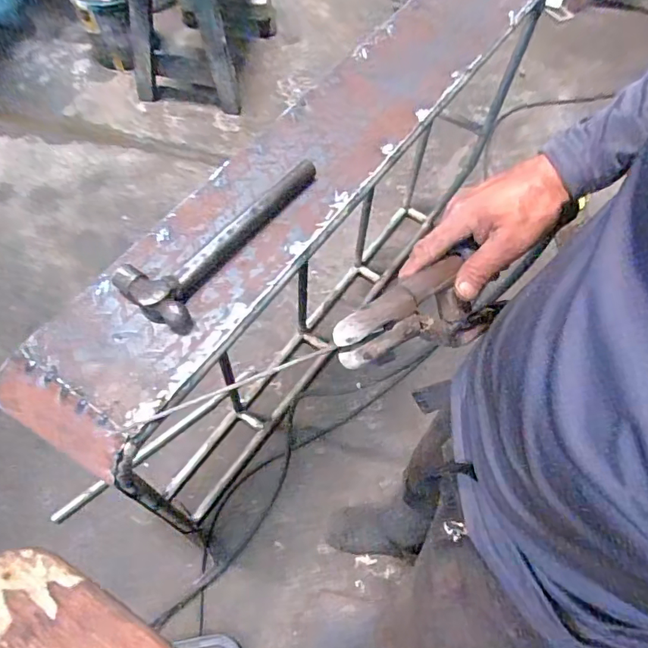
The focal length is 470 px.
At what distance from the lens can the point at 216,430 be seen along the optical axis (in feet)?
4.319

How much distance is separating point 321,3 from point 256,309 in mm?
2401

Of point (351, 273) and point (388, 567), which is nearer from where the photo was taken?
point (388, 567)

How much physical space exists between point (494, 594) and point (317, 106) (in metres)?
0.755

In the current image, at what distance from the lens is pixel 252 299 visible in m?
0.628

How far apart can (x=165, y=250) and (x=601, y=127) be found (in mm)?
507

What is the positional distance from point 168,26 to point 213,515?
2.062 metres

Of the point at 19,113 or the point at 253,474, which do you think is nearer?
the point at 253,474

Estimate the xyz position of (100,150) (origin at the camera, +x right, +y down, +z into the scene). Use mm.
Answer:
(-880, -675, 1908)

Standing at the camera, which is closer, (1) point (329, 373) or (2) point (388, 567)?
(2) point (388, 567)

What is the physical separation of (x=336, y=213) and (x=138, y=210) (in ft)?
4.183

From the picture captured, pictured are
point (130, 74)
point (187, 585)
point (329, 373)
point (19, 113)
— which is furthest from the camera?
point (130, 74)

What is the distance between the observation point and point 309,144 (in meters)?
0.765

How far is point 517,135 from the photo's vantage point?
2095 millimetres

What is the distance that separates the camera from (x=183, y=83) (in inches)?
83.98

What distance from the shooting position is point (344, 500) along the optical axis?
128.2 centimetres

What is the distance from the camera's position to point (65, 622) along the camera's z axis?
22.1cm

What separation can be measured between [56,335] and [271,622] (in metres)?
0.908

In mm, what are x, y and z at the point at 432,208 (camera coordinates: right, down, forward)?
(383, -403, 1741)

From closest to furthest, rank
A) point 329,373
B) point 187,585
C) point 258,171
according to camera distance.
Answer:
point 258,171
point 187,585
point 329,373

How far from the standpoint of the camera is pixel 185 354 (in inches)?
22.65

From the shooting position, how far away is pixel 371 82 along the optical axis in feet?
2.887

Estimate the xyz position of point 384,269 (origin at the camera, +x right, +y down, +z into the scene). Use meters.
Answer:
(0.209, -0.184, 1.675)
